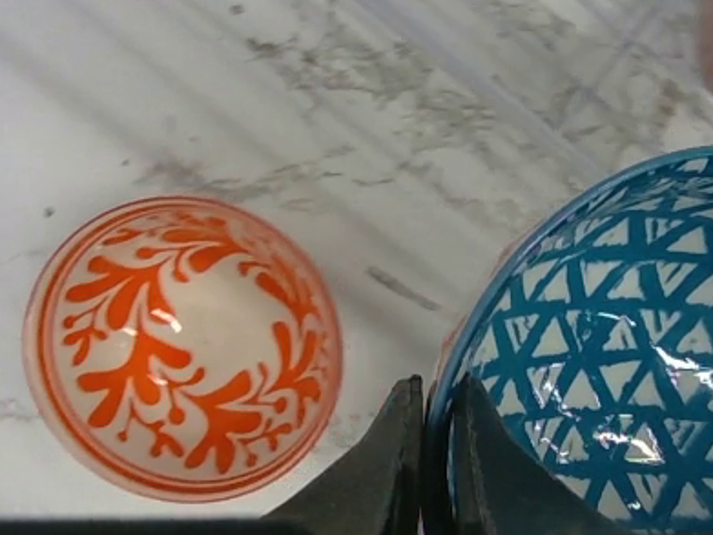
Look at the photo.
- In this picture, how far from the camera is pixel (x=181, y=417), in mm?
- The distance between the lens and pixel (x=181, y=417) is 308 mm.
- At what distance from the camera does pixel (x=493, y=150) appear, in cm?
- The distance between the lens and pixel (x=493, y=150) is 30.8 cm.
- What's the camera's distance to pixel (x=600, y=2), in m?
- The estimated depth of pixel (x=600, y=2) from the camera is 0.296 m.
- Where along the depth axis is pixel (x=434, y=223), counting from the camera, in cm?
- The z-distance from the camera to pixel (x=434, y=223) is 31.4 cm.
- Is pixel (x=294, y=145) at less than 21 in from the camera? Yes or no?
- Yes
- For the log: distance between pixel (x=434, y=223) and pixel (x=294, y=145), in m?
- The distance of pixel (x=434, y=223) from pixel (x=294, y=145) is about 0.069 m.
